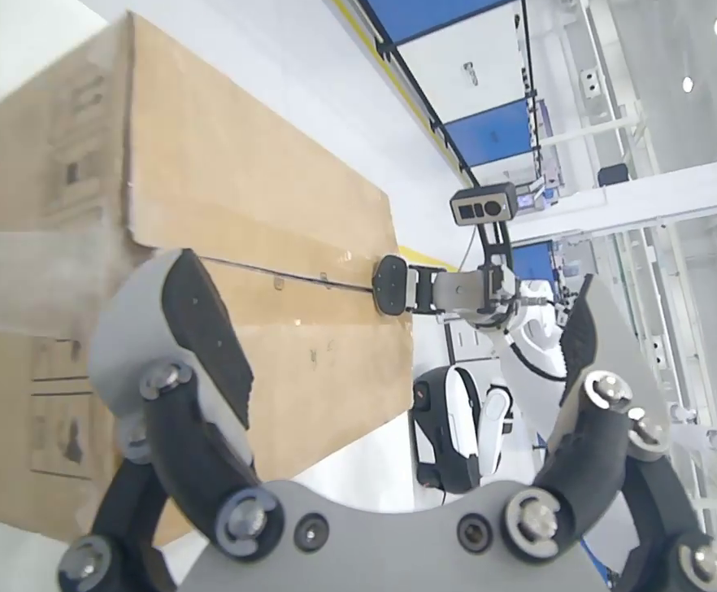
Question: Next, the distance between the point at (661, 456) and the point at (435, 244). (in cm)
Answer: 348.8 cm

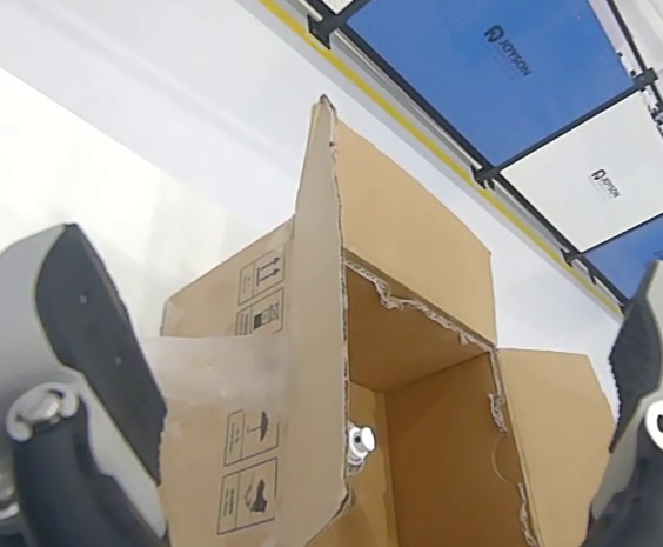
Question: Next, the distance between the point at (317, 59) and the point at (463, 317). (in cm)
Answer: 215.7 cm

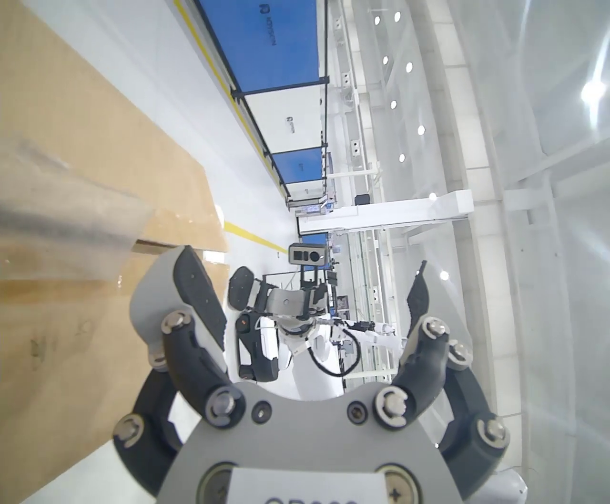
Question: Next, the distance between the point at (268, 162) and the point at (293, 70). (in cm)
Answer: 177.6 cm

